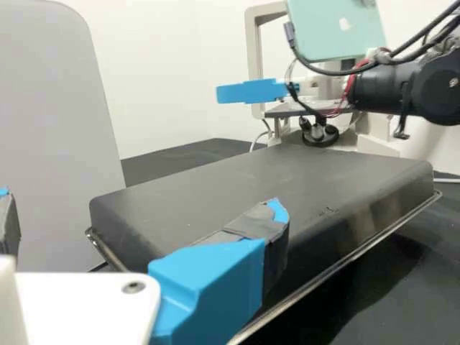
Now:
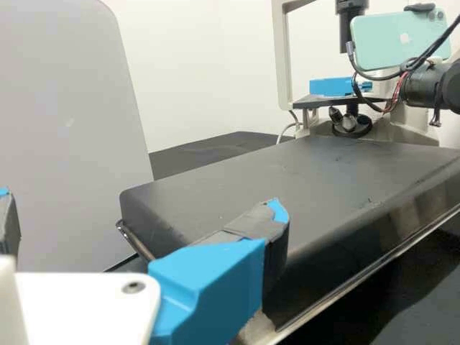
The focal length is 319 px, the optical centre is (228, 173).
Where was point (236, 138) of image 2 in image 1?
[212, 144]
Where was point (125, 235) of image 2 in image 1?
[94, 243]
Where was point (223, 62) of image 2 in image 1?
[199, 70]
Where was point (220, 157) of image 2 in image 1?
[195, 163]
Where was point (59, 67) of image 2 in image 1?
[28, 74]
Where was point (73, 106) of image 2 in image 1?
[42, 113]
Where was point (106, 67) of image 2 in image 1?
[77, 74]
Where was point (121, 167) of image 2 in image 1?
[91, 174]
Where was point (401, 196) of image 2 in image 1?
[359, 203]
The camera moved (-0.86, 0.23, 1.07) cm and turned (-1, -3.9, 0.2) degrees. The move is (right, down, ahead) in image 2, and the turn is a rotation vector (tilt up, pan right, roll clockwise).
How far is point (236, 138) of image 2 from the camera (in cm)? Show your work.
Match in image 1: (212, 144)
Lens distortion: small
Without the rotation = (212, 144) rotated by (1, 3.9, -0.2) degrees = (234, 138)
Shift in x = 234 - 236 = -2 px, too small to triangulate
Depth by eye: about 126.1 cm
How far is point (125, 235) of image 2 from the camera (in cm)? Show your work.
Match in image 1: (94, 243)
Lens distortion: small
Without the rotation = (94, 243) rotated by (1, 3.9, -0.2) degrees = (120, 236)
Shift in x = 120 - 125 = -5 px, too small to triangulate
Depth by eye: about 39.5 cm
